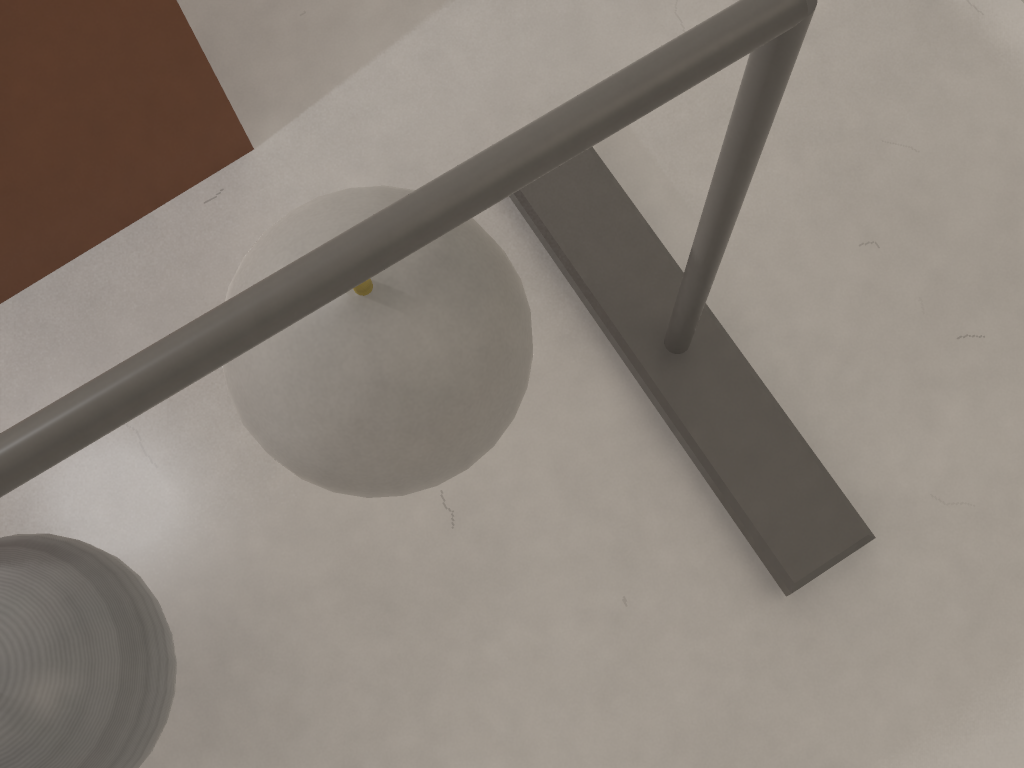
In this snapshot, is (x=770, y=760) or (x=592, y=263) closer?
(x=770, y=760)

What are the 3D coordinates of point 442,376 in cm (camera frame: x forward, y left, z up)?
(19.2, 1.1, 0.1)

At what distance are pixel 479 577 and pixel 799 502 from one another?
0.097 m

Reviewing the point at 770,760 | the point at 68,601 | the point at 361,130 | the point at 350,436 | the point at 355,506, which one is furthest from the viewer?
the point at 361,130

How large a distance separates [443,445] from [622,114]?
0.202ft

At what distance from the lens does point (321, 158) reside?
1.283 ft

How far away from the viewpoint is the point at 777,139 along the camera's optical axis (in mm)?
388

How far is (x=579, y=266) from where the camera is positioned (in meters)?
0.365

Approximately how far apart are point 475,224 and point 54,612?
0.413 ft

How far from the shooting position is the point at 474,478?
1.181 feet

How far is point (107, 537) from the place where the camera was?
0.359 m

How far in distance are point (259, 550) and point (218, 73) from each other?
0.164 meters

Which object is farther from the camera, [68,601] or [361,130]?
[361,130]

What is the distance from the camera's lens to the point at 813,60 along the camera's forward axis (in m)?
0.395

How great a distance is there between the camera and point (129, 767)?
263mm

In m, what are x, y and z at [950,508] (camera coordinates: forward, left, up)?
(0.353, -0.131, -0.037)

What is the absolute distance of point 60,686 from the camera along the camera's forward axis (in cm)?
24.5

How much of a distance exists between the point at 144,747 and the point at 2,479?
0.120 meters

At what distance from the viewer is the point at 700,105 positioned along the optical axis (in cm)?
39.2

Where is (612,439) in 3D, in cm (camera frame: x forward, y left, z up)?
(36.2, -3.1, -1.7)

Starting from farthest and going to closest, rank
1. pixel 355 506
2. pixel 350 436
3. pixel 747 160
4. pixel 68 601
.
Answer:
pixel 355 506
pixel 68 601
pixel 747 160
pixel 350 436

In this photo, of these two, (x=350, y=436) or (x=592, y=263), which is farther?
(x=592, y=263)
